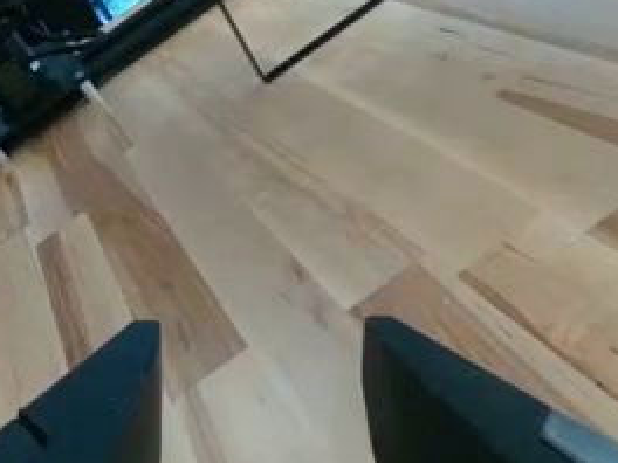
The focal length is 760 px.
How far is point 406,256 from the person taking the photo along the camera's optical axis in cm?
35.3

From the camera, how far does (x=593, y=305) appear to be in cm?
29.1

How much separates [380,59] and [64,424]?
0.455 m

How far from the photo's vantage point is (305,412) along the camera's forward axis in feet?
1.015

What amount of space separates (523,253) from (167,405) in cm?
16.8

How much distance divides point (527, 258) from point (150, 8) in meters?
0.561

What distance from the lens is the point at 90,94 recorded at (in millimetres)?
700

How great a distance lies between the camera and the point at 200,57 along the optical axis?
2.134 ft

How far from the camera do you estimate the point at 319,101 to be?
19.55 inches

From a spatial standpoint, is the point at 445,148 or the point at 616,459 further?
the point at 445,148

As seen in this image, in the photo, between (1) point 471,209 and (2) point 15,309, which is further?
(2) point 15,309

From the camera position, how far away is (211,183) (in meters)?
0.479

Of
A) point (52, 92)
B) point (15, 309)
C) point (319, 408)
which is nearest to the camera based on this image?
point (319, 408)

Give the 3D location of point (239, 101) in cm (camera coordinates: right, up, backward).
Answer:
(-5.2, 9.5, -55.2)

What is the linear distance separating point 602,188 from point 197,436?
0.198 metres

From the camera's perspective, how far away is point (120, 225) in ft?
1.622

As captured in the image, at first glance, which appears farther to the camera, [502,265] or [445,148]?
[445,148]

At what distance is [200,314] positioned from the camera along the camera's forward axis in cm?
38.5

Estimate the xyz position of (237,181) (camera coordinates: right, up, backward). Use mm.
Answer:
(-45, 31, -468)

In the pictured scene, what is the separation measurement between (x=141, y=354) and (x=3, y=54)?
66.6 centimetres

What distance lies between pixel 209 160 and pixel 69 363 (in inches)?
6.69

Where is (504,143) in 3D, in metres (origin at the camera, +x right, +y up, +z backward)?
(0.092, 0.042, -0.382)

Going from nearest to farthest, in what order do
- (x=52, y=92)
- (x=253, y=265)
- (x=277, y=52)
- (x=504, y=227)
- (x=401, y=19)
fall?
1. (x=504, y=227)
2. (x=253, y=265)
3. (x=401, y=19)
4. (x=277, y=52)
5. (x=52, y=92)
